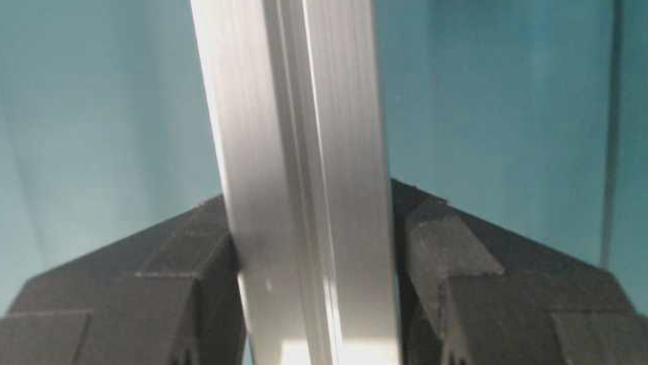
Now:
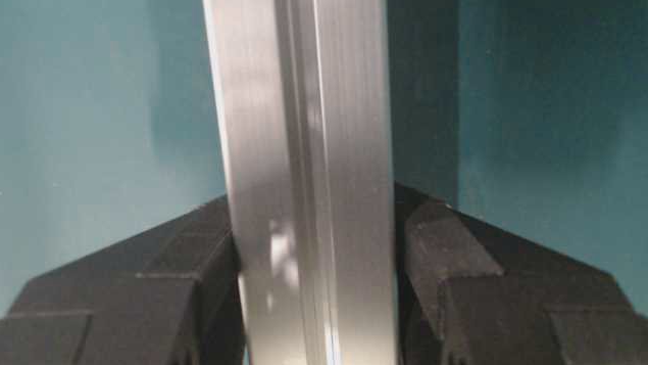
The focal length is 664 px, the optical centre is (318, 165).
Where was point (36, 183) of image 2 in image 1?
[145, 55]
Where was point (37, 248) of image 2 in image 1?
[145, 90]
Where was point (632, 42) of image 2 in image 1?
out of view
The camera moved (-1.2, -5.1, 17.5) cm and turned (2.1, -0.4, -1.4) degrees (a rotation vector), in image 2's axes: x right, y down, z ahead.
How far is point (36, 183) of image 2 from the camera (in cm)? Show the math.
Same point in image 1: (145, 55)
Lens distortion: small
Corrected for the turn = (145, 55) rotated by (-2.1, 0.4, 1.4) degrees = (153, 76)
Shift in x = 153 - 36 = 117 px
Pixels from centre = 153 - 318 = -165 px
Depth = (focal length × move right - pixels from centre × move ahead) / shift = (664 × (-1.2) - (-165) × 17.5) / 117 = (-796.8 - (-2887.5)) / 117 = 2090.7 / 117 = 17.9 cm
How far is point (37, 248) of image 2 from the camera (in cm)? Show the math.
Same point in image 1: (145, 90)
Lens distortion: small
Corrected for the turn = (145, 90) rotated by (-2.1, 0.4, 1.4) degrees = (152, 111)
Shift in y = 111 - 248 = -137 px
Pixels from centre = 111 - 165 = -54 px
Depth = (focal length × move down - pixels from centre × move ahead) / shift = (664 × (-5.1) - (-54) × 17.5) / (-137) = (-3386.4 - (-945)) / (-137) = -2441.4 / (-137) = 17.8 cm
